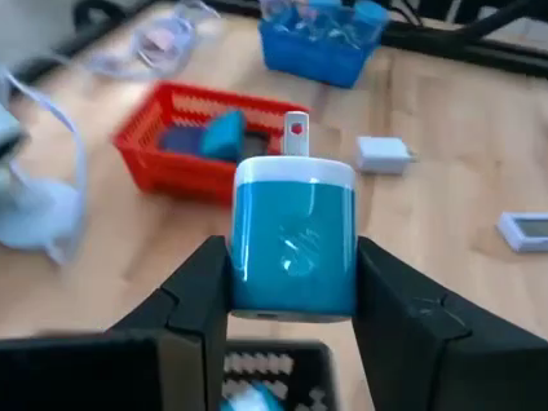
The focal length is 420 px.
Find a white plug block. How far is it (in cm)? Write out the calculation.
Location: (384, 157)
Endpoints: (357, 155), (410, 155)
Size in the image = 410 - 357 = 53 px
Physical size: about 5.3 cm
Distance = focal length * physical size / size in the image = 420 * 5.3 / 53 = 42.0 cm
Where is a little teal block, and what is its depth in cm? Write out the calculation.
Location: (221, 146)
Endpoints: (206, 132), (243, 137)
Size in the image = sqrt((243 - 206)^2 + (137 - 132)^2) = 37 px
Physical size: about 3.5 cm
Distance = focal length * physical size / size in the image = 420 * 3.5 / 37 = 39.7 cm
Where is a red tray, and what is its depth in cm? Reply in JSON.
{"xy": [184, 176], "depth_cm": 35.0}
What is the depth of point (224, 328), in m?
0.070
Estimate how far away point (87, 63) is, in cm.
53.3
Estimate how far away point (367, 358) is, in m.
0.089
